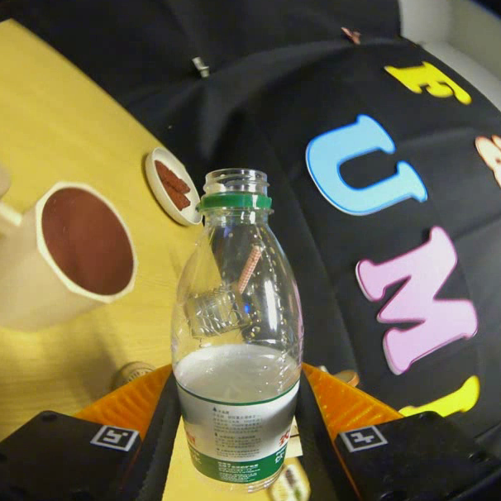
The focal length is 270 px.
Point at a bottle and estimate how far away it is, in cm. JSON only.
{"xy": [236, 311], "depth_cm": 9.8}
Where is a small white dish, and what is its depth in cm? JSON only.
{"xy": [174, 212], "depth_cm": 51.5}
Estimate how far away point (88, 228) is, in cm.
15.7
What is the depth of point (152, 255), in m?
0.406
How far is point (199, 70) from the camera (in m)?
0.796
